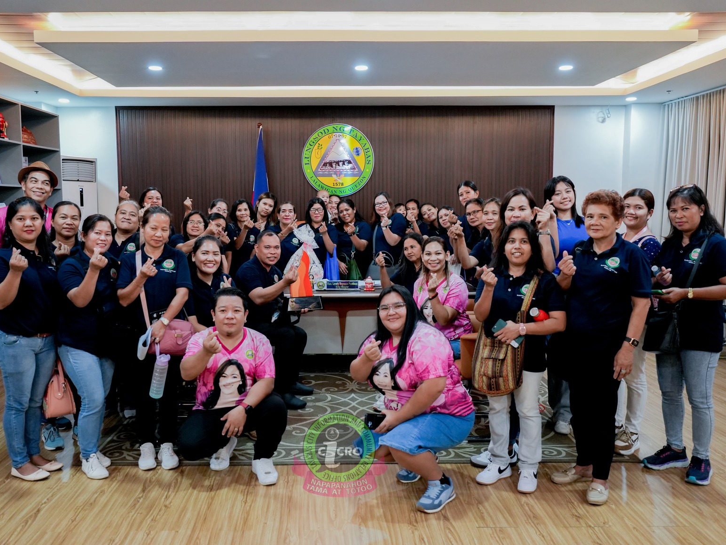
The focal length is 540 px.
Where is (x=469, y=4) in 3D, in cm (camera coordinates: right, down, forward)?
(76, -192, 389)

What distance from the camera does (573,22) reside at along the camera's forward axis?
15.6 feet

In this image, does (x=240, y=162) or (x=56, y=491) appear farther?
(x=240, y=162)

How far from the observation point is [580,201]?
7.99 metres

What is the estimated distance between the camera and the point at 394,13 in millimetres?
4505

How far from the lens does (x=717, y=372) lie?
16.7 ft

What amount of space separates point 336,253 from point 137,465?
273 cm

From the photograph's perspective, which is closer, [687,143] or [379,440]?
[379,440]

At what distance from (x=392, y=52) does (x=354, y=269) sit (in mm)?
2025

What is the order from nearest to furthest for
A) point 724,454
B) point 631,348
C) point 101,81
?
point 631,348 → point 724,454 → point 101,81

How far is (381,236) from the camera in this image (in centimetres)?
522

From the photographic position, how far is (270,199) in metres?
5.20

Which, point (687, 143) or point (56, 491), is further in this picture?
point (687, 143)

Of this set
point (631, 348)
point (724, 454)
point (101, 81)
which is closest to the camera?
point (631, 348)

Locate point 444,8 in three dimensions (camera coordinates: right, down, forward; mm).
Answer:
(591, -1930, 3951)

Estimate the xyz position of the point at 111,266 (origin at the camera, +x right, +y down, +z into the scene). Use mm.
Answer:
(-1503, -34, 3128)

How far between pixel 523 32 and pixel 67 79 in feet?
17.2

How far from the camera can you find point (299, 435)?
3.50 m

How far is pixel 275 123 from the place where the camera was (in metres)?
7.41

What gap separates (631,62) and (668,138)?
2525 mm

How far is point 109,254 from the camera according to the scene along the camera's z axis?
11.3 feet

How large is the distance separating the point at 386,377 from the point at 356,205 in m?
5.28

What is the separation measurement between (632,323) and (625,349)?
5.1 inches
